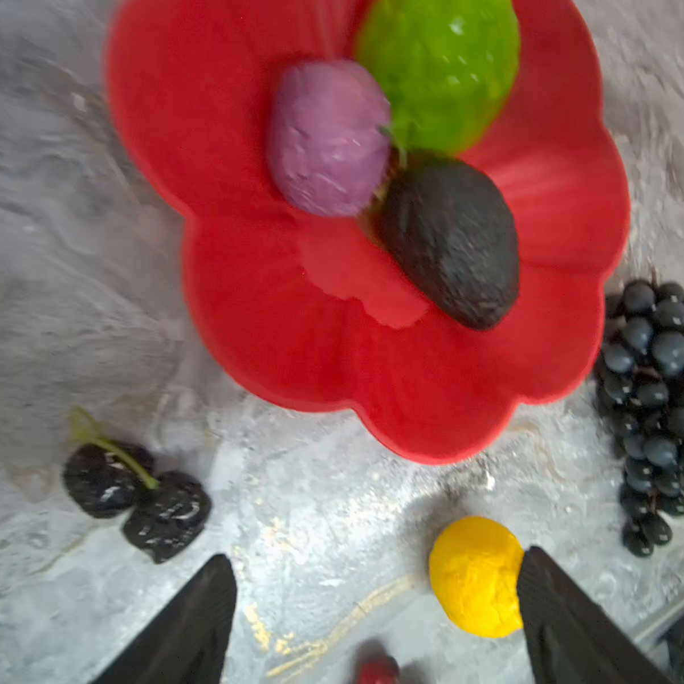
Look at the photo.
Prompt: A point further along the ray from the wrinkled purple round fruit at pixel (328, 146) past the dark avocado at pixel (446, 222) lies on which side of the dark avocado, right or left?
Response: right

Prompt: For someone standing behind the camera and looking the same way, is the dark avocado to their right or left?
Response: right

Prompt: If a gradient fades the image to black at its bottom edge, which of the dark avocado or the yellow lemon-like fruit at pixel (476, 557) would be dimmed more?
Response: the yellow lemon-like fruit

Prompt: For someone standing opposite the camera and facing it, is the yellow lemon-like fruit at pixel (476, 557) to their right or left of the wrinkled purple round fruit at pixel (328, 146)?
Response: left

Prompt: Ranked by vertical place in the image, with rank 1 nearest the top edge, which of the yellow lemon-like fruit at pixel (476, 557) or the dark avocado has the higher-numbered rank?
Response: the yellow lemon-like fruit

